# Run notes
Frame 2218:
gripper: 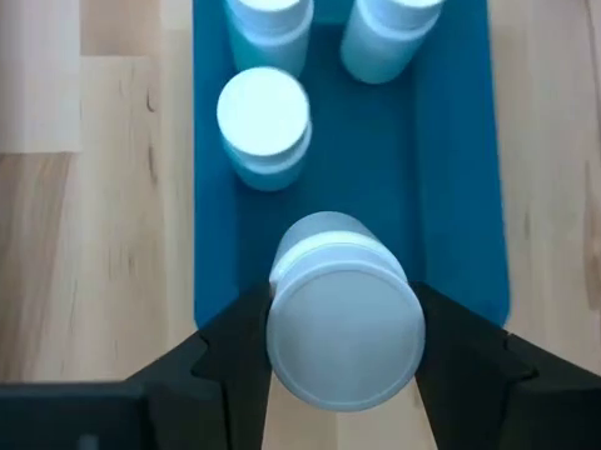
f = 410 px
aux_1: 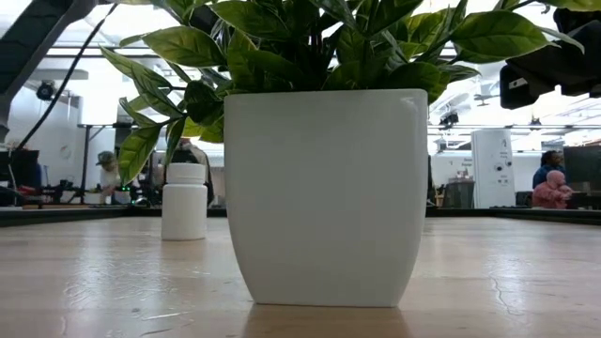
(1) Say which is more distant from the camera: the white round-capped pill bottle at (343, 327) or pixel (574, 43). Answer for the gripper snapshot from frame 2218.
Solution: Pixel (574, 43) is more distant.
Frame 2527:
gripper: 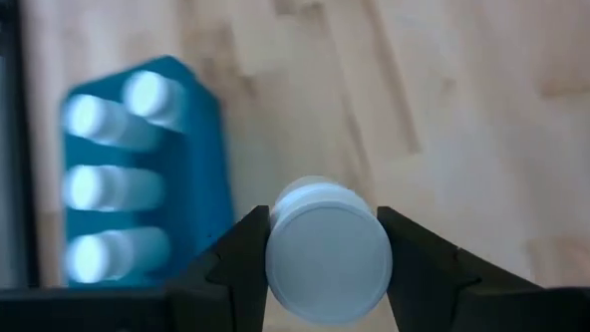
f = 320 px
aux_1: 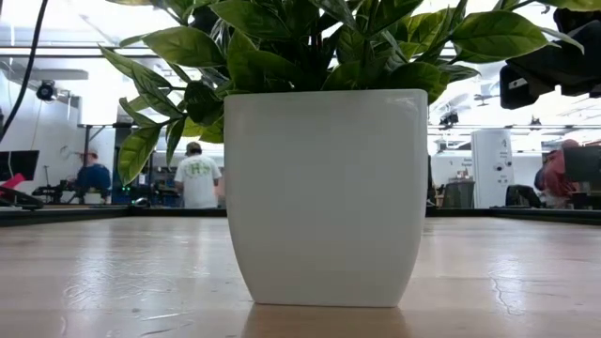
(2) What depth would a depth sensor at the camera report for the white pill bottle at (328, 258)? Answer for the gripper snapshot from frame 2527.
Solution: It's roughly 3.4 in from the lens.
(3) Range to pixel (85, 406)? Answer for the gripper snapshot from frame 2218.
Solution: It's about 1.4 in away.
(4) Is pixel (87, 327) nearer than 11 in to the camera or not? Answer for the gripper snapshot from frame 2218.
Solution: Yes.
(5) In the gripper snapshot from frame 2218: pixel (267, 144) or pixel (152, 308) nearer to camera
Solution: Should be pixel (267, 144).
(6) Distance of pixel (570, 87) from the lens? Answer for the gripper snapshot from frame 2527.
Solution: Estimated at 9.0 in.
